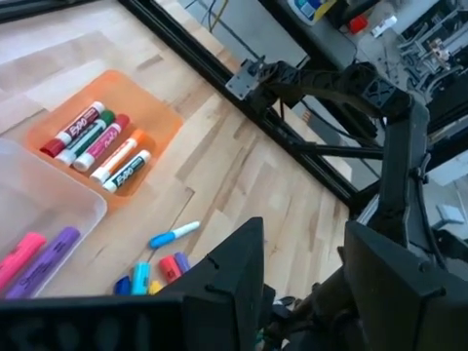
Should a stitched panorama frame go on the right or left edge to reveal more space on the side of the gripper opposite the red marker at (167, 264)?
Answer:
right
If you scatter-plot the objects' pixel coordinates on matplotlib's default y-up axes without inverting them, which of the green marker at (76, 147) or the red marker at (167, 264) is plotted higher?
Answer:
the red marker
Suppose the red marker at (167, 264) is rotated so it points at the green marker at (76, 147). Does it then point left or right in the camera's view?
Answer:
left
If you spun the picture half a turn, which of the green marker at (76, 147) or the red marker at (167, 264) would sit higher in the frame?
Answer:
the red marker
